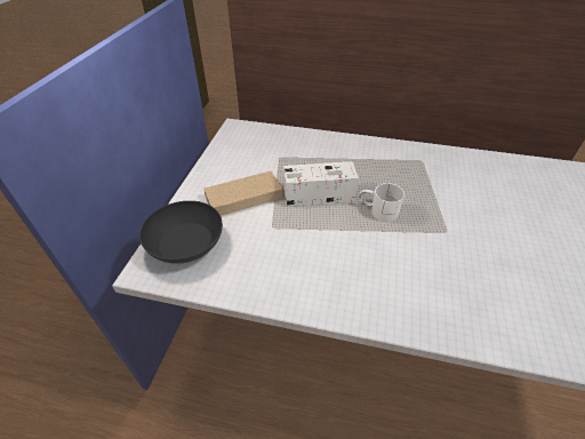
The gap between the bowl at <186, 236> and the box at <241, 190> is 0.015 m.
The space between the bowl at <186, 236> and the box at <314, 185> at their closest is 0.191 m.
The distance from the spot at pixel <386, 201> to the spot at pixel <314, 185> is 0.194 m.
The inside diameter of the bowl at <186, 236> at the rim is 0.194 m.
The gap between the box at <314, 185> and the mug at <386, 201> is 0.016 m.
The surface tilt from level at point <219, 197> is 0°.
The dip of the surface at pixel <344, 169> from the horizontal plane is 0°.
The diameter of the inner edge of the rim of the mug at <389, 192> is 0.073 m.
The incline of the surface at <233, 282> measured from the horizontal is 0°.
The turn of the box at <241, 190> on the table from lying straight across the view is 23°.
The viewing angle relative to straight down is 45°.
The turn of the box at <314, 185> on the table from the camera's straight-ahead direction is 84°.
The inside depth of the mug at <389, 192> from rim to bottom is 0.071 m.
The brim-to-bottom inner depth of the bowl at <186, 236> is 0.051 m.
